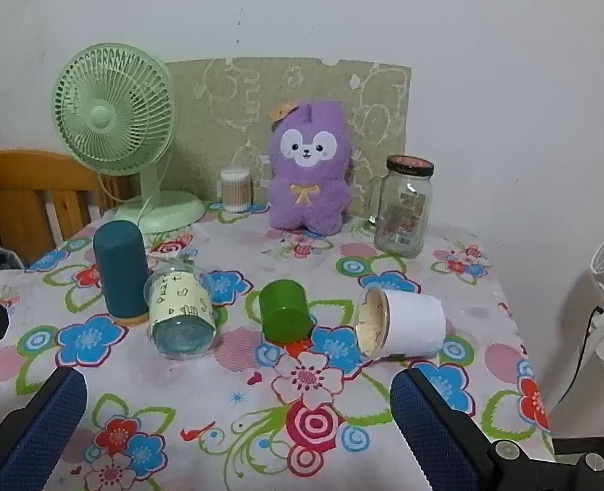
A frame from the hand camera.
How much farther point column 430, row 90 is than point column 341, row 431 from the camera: 11.7 inches.
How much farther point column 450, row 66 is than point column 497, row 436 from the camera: 10.9 inches.
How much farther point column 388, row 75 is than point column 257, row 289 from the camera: 4.6 inches.
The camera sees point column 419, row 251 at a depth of 21.7 inches.
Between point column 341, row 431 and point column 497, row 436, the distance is 5.9 inches.
